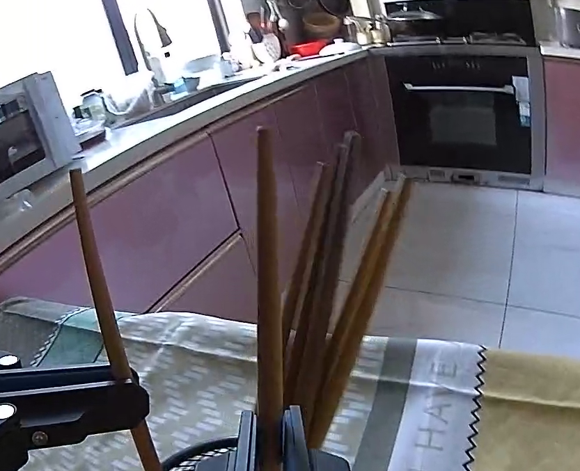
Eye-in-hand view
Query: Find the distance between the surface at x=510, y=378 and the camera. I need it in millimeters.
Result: 256
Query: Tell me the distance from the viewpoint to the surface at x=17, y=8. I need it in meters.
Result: 1.173
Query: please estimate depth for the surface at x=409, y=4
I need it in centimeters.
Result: 217.2
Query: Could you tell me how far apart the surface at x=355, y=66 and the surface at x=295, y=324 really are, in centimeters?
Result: 212.9
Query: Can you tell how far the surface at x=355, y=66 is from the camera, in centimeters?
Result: 203.8
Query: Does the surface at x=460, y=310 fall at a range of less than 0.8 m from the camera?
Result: No
